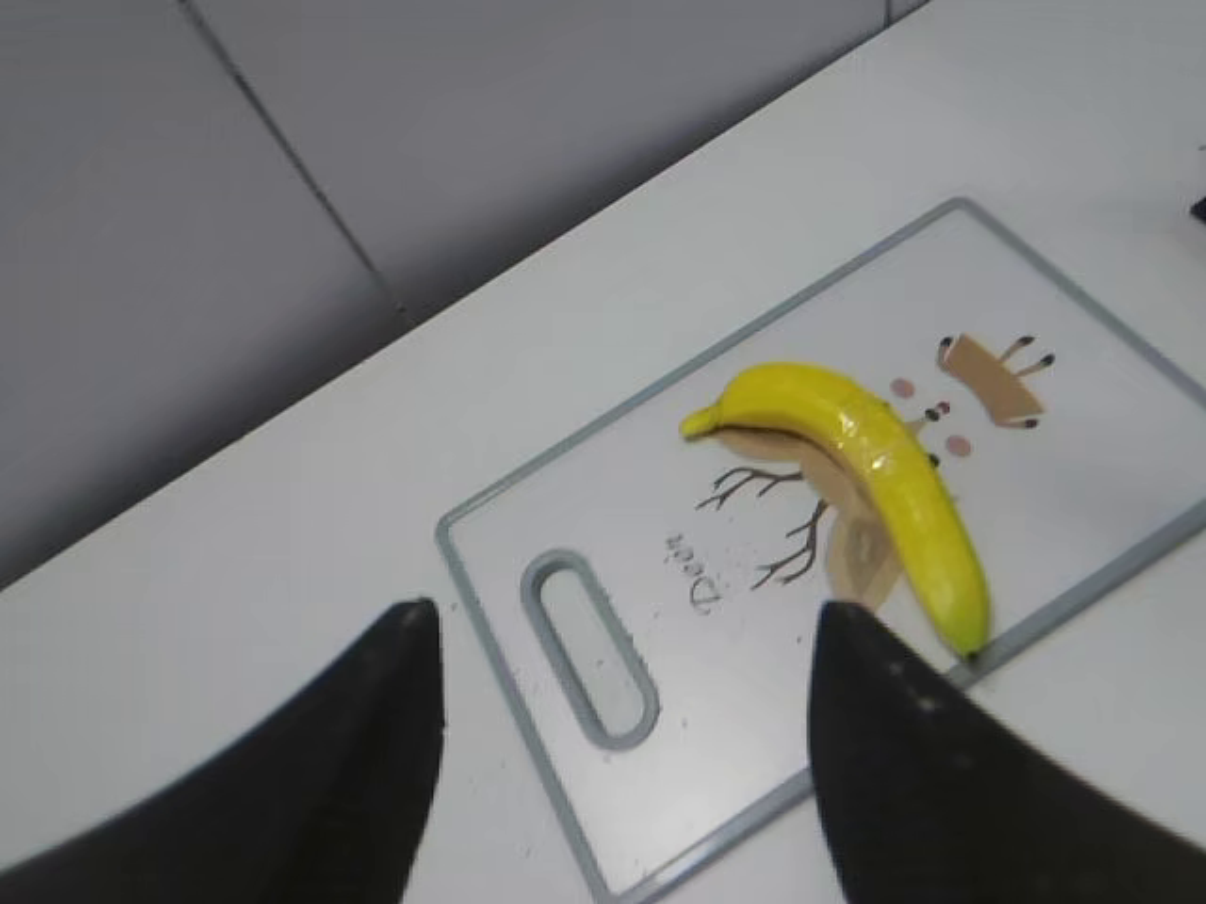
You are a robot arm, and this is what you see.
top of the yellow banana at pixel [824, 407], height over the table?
It reaches 4.0 cm.
